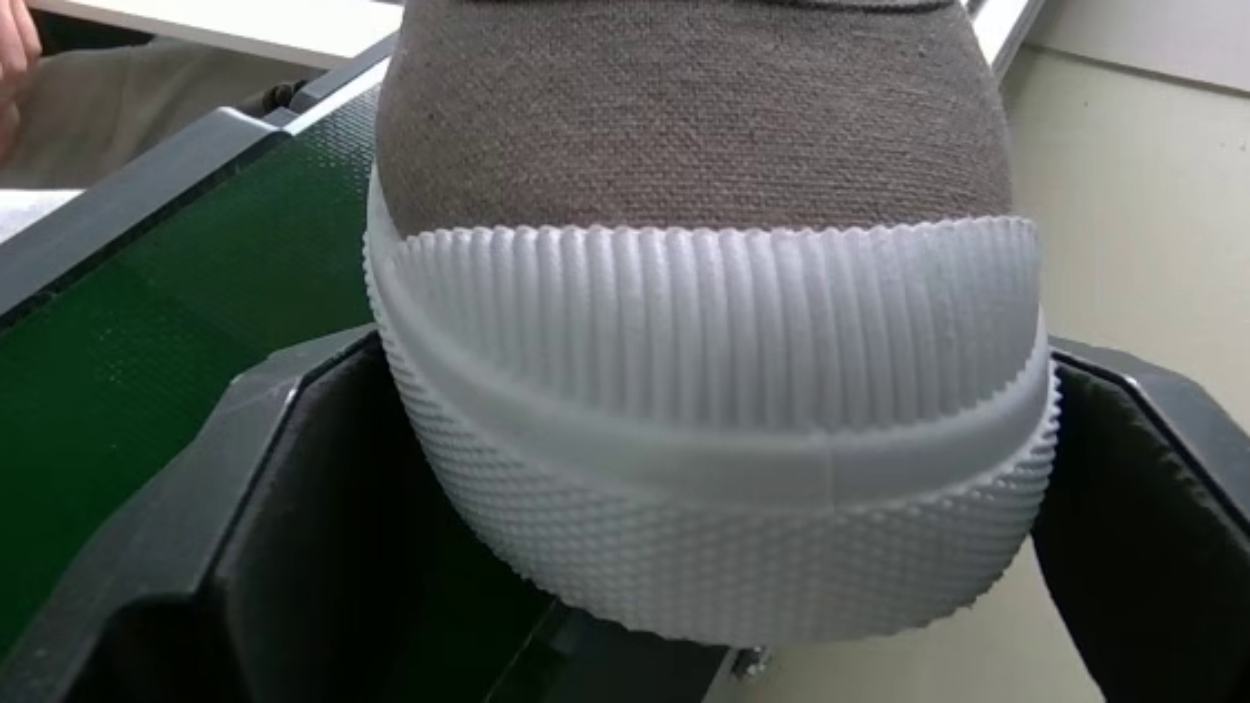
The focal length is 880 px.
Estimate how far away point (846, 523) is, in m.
0.06
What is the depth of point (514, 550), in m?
0.07
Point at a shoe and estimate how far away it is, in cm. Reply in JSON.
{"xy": [701, 256], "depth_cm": 6.4}
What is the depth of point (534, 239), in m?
0.07
